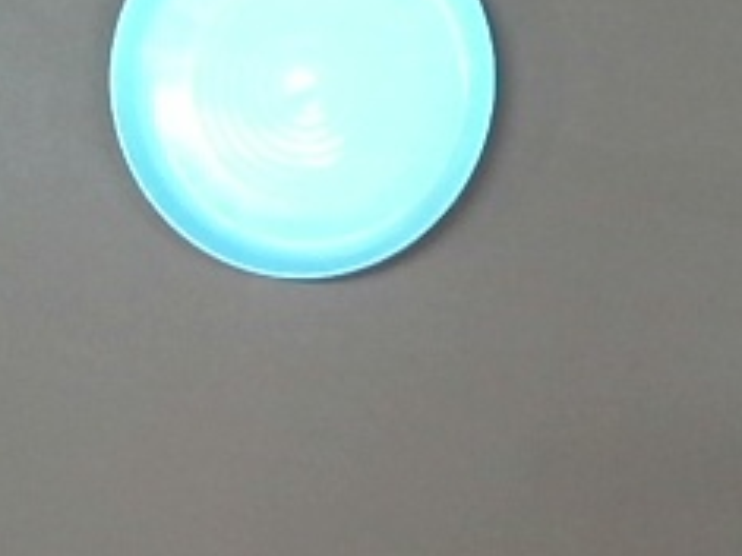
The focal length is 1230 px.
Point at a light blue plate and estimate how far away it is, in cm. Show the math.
Position in the image: (301, 74)
Endpoints: (112, 78), (494, 78)
Span in the image = 494 - 112 = 382 px
Real span: about 18.6 cm
Depth = focal length * real span / span in the image = 1230 * 18.6 / 382 = 59.9 cm
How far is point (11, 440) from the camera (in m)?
0.64
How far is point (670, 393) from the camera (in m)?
0.61
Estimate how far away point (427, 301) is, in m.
0.61
